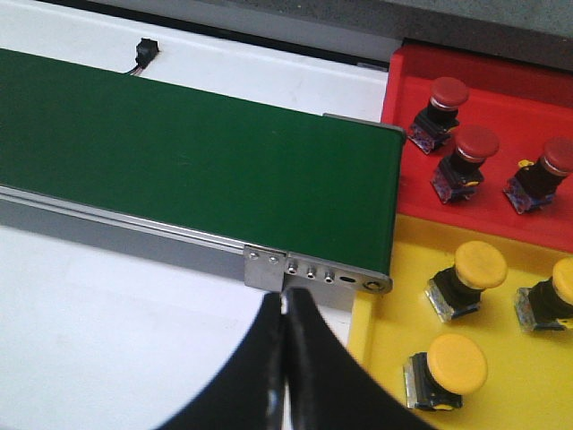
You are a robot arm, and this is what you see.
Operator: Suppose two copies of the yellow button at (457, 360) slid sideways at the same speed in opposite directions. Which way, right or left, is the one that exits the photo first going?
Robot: right
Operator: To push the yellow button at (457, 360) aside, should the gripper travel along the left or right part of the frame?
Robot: right
